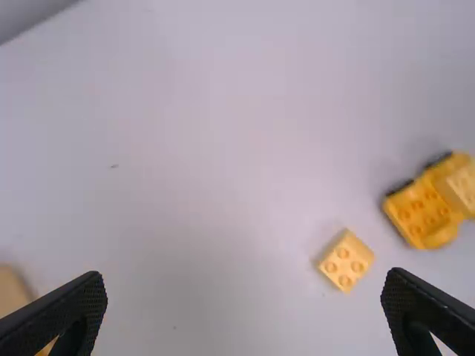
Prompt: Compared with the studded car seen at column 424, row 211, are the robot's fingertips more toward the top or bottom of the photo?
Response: The robot's fingertips are closer to the bottom edge than the studded car seen at column 424, row 211.

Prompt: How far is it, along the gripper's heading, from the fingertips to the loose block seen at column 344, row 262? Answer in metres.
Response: The loose block seen at column 344, row 262 is 0.122 m ahead.

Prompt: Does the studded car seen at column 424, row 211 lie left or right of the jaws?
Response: That's right.

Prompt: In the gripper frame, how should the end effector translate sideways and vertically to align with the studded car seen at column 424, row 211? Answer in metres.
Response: Go 0.159 m right and 0.064 m down.

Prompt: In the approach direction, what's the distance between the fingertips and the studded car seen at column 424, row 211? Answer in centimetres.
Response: About 14.7 cm.

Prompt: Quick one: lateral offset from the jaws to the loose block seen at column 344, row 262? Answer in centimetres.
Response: Something like 8.6 cm right.

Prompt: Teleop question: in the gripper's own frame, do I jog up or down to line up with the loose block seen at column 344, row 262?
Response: Move the gripper down.

